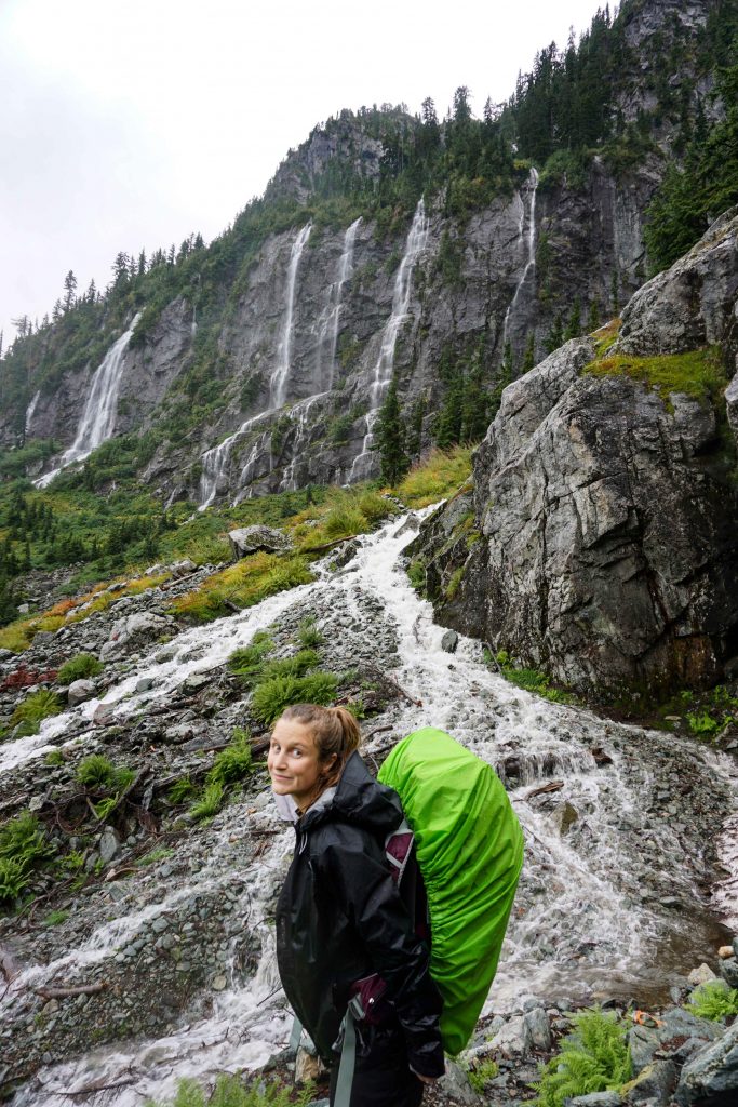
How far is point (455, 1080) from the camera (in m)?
3.119
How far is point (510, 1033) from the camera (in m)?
3.500
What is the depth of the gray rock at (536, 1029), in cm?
349.4
